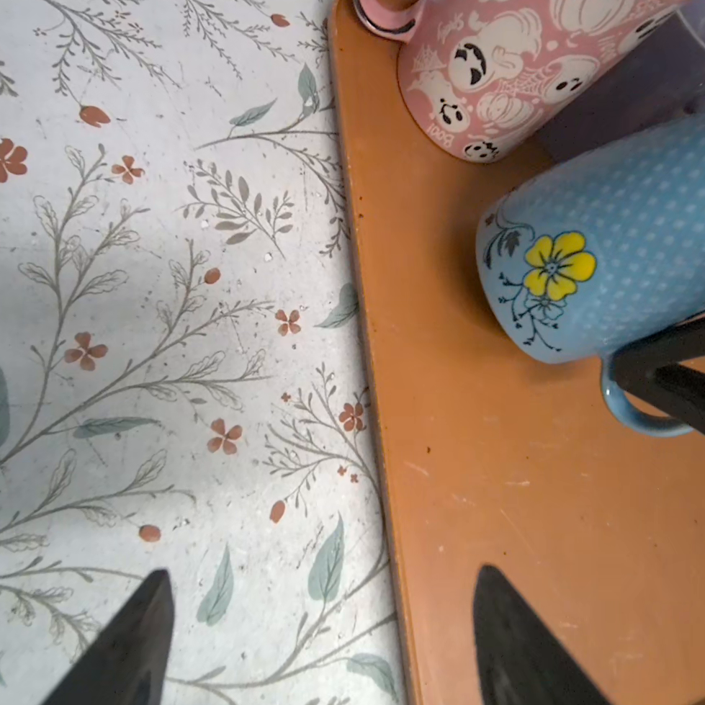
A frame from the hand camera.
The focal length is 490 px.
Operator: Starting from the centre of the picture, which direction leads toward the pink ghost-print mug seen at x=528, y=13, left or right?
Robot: Right.
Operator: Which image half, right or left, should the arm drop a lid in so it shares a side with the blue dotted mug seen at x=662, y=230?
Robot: Right.
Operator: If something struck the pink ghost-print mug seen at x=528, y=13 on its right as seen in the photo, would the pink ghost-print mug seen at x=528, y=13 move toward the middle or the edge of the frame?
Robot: The middle.
